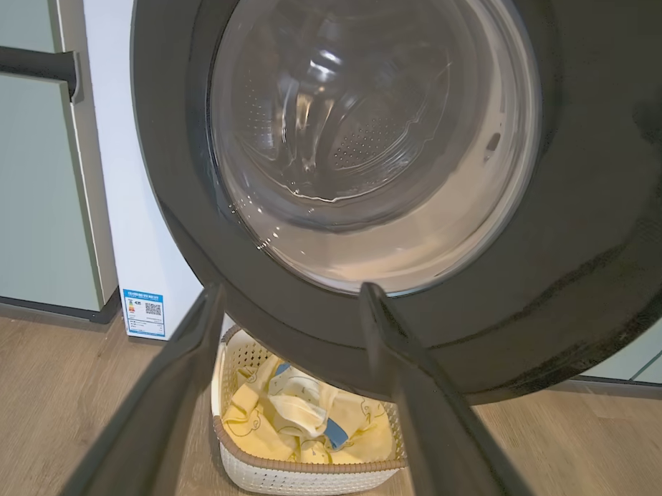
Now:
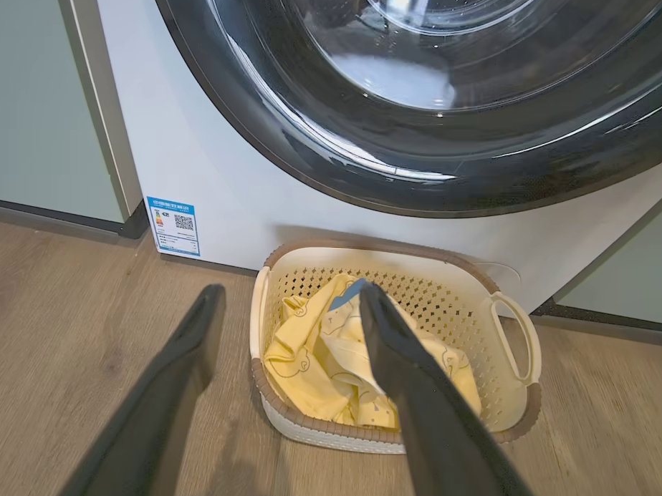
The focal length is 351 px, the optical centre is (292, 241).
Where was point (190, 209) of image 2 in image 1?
[160, 298]
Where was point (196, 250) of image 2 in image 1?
[162, 332]
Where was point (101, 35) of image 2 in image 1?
[102, 175]
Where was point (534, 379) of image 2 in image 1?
hidden
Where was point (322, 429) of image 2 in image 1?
[275, 468]
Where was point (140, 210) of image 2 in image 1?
[114, 299]
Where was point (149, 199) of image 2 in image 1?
[124, 291]
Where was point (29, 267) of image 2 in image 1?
[5, 353]
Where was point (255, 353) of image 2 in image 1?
[216, 412]
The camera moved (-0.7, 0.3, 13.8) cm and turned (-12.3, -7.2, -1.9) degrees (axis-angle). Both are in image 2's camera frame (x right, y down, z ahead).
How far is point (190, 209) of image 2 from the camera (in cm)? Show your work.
Match in image 1: (160, 298)
Lens distortion: small
With the camera's turn undone = (160, 298) rotated by (12.3, 7.2, 1.9) degrees = (209, 218)
Disparity in x = 209 - 190 = 19 px
Pixels from centre = 209 - 292 = -83 px
Depth = (focal length · move right - pixels from centre · move ahead) / disparity = (351 · (-0.7) - (-83) · 13.8) / 19 = (-245.7 - (-1145.4)) / 19 = 899.7 / 19 = 47.4 cm
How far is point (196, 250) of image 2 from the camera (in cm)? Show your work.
Match in image 1: (162, 332)
Lens distortion: small
With the camera's turn undone = (162, 332) rotated by (12.3, 7.2, 1.9) degrees = (212, 249)
Disparity in x = 212 - 196 = 16 px
Pixels from centre = 212 - 292 = -80 px
Depth = (focal length · move right - pixels from centre · move ahead) / disparity = (351 · (-0.7) - (-80) · 13.8) / 16 = (-245.7 - (-1104)) / 16 = 858.3 / 16 = 53.6 cm
